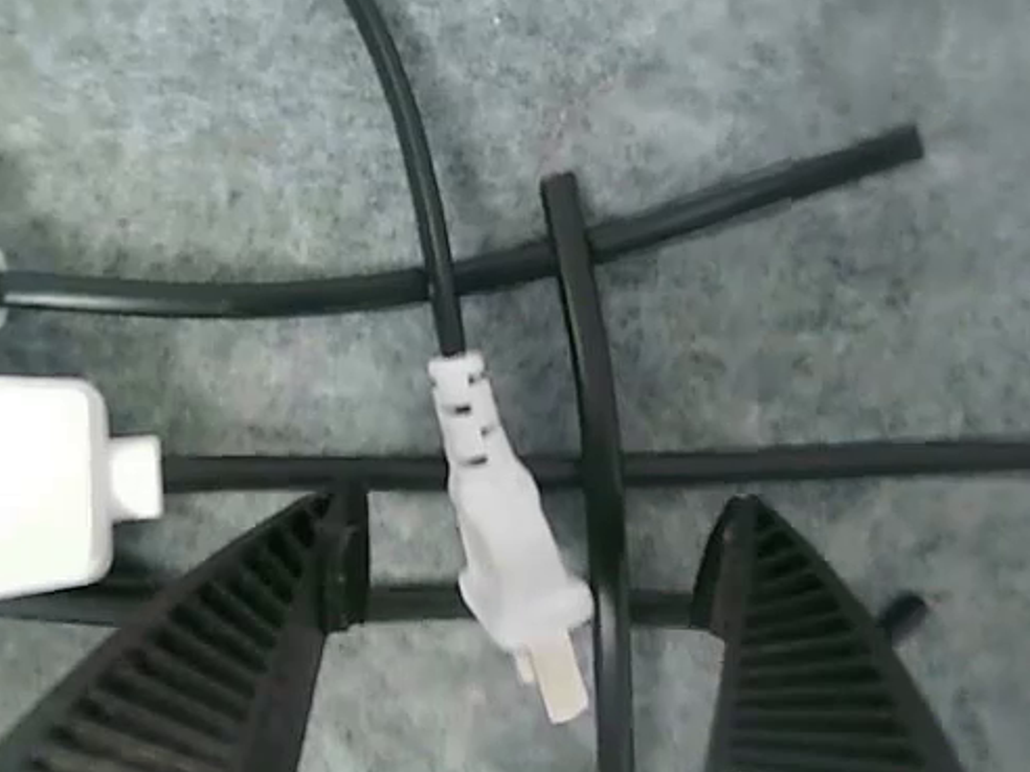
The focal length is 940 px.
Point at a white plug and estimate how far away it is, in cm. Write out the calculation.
Location: (518, 588)
Opposite edges: (433, 392), (579, 712)
Apparent size = sqrt((579 - 433)^2 + (712 - 392)^2) = 352 px
Physical size ≈ 5.0 cm
Depth = focal length * physical size / apparent size = 940 * 5.0 / 352 = 13.4 cm
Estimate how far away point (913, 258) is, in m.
0.142
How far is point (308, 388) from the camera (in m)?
0.143
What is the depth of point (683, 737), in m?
0.147
